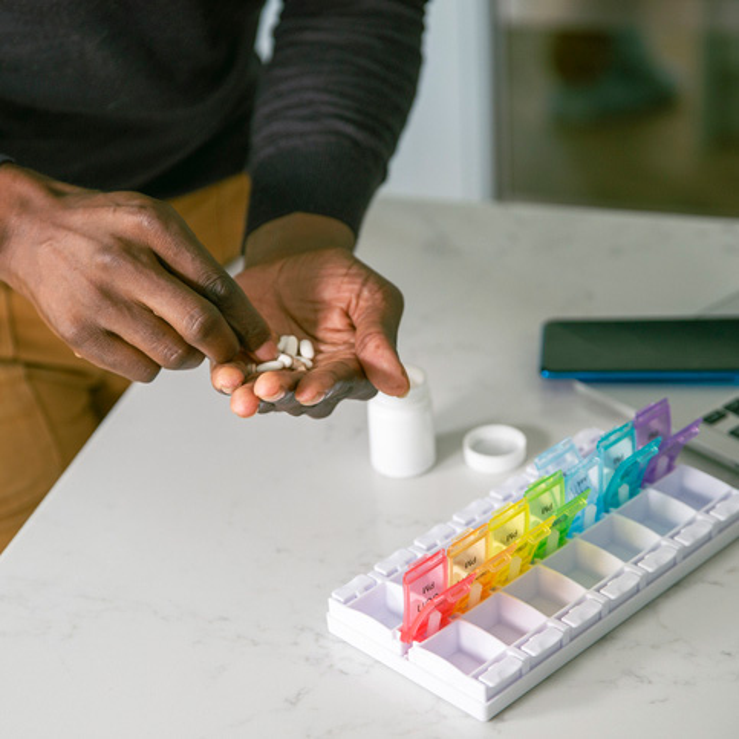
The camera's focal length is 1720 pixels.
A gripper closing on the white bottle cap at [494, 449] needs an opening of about 3.8 centimeters.
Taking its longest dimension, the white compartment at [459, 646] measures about 5.0 centimeters.
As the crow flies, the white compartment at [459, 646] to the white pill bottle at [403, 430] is 17.1 centimeters.
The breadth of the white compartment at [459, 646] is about 2.8 centimeters.
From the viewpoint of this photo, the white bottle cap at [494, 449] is 106.7 centimeters away.
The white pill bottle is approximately 4.1 centimeters in width.
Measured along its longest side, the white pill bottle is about 6.8 centimeters.
